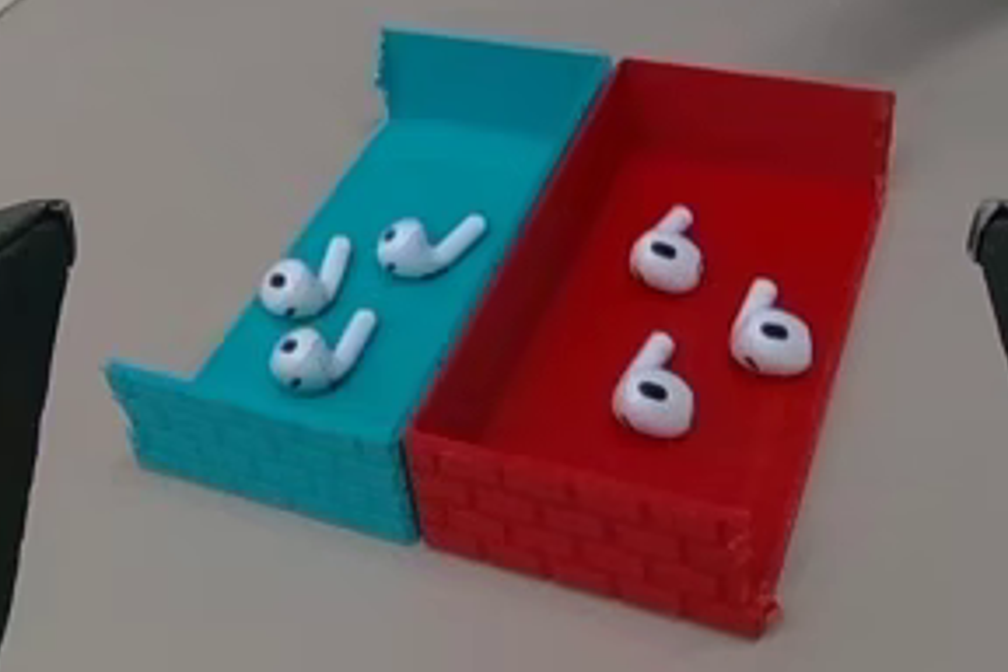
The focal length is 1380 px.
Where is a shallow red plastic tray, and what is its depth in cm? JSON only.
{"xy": [526, 481], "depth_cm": 26.3}
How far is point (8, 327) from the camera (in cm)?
8.8
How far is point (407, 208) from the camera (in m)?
0.379
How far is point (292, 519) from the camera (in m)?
0.300
